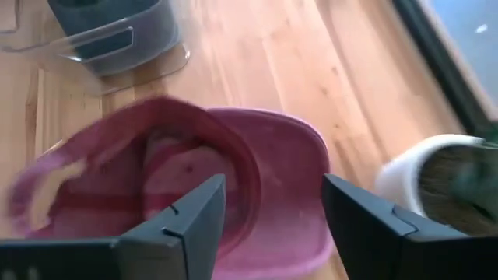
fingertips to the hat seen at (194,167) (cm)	18.3
